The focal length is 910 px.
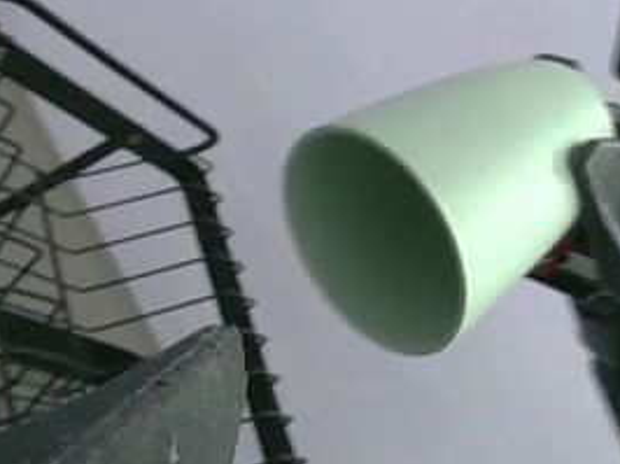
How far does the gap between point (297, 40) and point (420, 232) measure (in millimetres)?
660

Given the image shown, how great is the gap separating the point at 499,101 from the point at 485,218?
47 mm

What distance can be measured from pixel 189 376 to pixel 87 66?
91.3 cm

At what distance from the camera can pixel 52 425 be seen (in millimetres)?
106

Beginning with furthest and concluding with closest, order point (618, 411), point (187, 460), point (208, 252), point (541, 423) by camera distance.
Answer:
1. point (541, 423)
2. point (208, 252)
3. point (618, 411)
4. point (187, 460)

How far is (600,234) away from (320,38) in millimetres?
657

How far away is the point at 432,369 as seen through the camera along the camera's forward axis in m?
0.93

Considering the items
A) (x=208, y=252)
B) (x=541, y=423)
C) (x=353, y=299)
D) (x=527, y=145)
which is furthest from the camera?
(x=541, y=423)

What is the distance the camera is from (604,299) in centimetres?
40.2

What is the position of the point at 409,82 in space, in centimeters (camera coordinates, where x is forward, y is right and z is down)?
(90.8, 10.0, -14.9)

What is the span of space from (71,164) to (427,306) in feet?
0.94

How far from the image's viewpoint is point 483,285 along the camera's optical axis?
0.27 meters

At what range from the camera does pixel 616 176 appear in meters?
0.30

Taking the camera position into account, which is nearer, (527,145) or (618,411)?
(527,145)

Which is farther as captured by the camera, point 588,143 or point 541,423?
point 541,423

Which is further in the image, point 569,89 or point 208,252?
point 208,252

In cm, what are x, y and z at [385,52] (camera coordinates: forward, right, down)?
(91.2, 7.7, -18.0)

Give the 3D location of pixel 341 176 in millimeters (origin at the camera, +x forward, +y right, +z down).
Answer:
(303, 11, -18)

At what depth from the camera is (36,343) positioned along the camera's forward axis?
0.69 metres

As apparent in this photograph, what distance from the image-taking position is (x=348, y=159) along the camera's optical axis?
298 mm

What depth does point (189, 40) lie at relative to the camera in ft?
3.17

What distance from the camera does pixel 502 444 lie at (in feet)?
3.00

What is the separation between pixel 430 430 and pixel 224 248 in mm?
486
